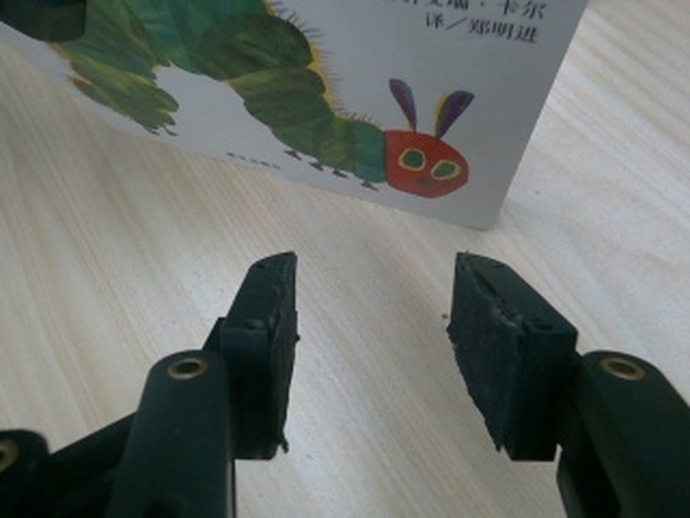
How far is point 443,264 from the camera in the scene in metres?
0.178

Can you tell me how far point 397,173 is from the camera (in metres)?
0.159

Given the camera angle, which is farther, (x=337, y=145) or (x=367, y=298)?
(x=367, y=298)

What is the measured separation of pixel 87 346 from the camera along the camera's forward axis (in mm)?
194

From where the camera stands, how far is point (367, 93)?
0.123m

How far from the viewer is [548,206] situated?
6.94 inches

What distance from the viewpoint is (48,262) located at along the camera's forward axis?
0.206 metres

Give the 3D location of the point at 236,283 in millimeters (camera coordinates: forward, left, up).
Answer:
(189, 44, -10)

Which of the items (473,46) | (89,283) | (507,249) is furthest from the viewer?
(89,283)

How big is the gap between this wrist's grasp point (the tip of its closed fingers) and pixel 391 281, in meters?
0.068

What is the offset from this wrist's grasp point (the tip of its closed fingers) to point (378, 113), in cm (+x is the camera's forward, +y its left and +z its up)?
(1.7, -0.3, 4.9)

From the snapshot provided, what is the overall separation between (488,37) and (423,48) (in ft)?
0.047

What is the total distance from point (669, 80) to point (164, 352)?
223 mm

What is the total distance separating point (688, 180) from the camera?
0.170 m

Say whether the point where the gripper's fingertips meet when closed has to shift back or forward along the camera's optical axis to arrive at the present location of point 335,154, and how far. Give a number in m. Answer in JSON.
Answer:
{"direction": "forward", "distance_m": 0.048}

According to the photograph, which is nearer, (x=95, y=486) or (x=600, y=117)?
(x=95, y=486)

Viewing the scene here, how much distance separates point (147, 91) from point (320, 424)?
0.137 metres

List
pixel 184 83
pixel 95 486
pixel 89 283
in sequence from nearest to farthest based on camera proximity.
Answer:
1. pixel 95 486
2. pixel 184 83
3. pixel 89 283

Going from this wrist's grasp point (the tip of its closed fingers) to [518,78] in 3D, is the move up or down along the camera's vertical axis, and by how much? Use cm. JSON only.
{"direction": "up", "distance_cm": 4.7}

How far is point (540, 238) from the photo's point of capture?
0.174 metres

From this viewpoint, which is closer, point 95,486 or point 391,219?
point 95,486

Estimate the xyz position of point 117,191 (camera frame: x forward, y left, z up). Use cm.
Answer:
(20.9, 10.3, 3.1)

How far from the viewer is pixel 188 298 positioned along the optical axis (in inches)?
7.53

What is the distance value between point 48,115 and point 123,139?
0.155 feet

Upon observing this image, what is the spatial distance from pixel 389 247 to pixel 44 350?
15.4 cm

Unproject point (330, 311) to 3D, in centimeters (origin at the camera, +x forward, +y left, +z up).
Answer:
(18.0, 0.6, -2.0)

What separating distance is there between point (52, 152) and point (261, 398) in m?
0.207
